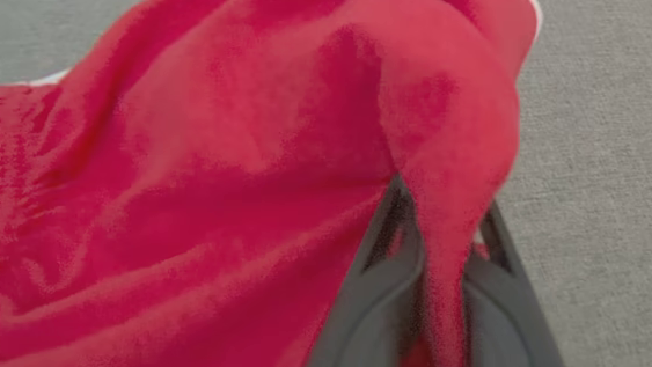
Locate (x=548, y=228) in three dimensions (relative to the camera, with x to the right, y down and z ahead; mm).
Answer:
(78, 16, 192)

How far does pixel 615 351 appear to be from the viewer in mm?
165

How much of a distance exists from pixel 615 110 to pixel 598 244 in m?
0.068

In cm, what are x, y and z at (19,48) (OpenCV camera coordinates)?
(-13.5, -6.1, 28.3)

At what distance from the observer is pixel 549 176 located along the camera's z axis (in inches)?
8.05

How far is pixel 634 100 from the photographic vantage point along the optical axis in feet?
0.732

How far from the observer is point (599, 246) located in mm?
186

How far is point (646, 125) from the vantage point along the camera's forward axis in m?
0.214

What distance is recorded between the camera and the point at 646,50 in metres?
0.241

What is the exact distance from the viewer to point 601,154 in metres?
0.208

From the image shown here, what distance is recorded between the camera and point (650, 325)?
16.8 cm

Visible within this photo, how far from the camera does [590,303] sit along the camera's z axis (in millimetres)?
174

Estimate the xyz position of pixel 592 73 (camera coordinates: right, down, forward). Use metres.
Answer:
(0.118, -0.049, 0.235)
